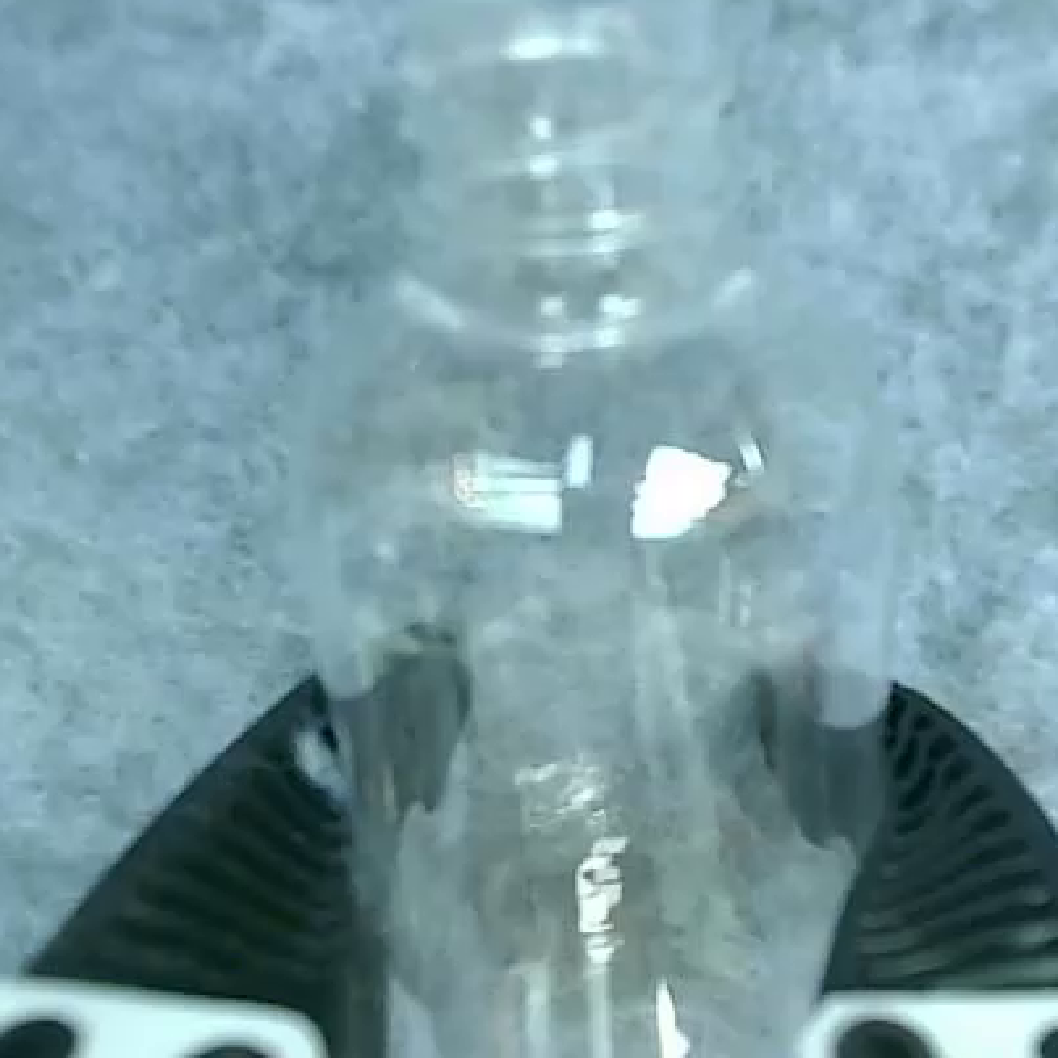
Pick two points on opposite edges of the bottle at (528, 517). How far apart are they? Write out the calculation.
Actual span ≈ 5.3 cm
Edge pixels: (300, 517), (896, 517)
Span in the image = 896 − 300 = 596 px
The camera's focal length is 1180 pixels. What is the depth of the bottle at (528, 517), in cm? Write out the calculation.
Depth = focal length × actual span ÷ span in the image = 1180 × 5.3 ÷ 596 = 10.5 cm
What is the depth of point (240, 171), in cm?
9.4
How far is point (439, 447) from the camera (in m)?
0.098
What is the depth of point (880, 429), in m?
0.100
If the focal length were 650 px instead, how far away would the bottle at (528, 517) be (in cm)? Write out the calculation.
Depth = focal length × actual span ÷ span in the image = 650 × 5.3 ÷ 596 = 5.8 cm
